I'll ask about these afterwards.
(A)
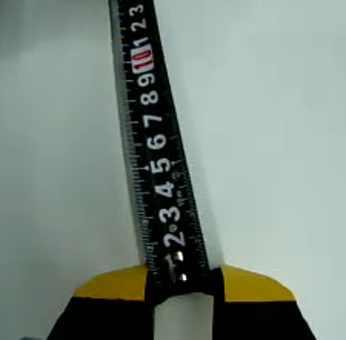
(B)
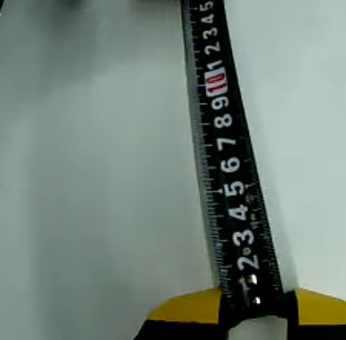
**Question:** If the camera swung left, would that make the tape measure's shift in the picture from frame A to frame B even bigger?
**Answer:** yes

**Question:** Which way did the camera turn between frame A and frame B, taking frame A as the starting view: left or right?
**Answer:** left

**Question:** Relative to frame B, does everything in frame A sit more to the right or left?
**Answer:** left

